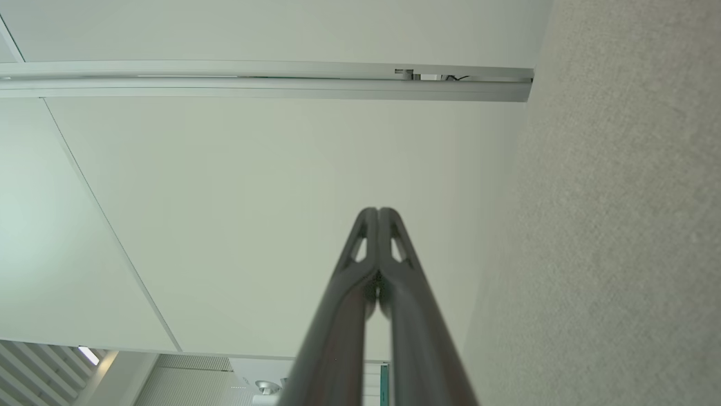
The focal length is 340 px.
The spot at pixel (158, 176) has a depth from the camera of 843 mm.
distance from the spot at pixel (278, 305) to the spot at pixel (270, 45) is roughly 755 mm
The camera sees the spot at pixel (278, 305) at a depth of 1078 mm.
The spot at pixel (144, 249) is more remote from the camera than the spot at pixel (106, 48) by 300 mm.
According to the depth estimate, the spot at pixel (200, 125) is 759 mm from the camera.
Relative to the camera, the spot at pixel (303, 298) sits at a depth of 1050 mm.
